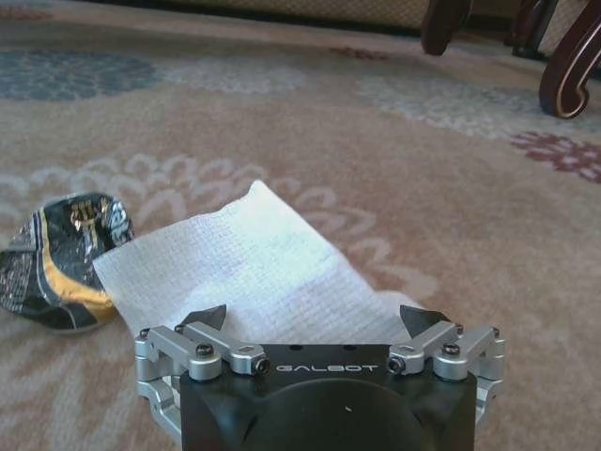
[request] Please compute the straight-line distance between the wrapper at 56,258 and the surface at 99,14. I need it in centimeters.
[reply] I get 142.2 cm.
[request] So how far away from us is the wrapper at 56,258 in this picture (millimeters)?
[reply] About 237 mm from the camera.
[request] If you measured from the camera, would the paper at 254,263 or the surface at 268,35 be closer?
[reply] Closer: the paper at 254,263
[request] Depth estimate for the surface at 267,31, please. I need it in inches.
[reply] About 54.7 in.
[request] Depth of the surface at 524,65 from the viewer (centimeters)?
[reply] Roughly 139.3 cm.
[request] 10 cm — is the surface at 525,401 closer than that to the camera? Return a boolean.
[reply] false
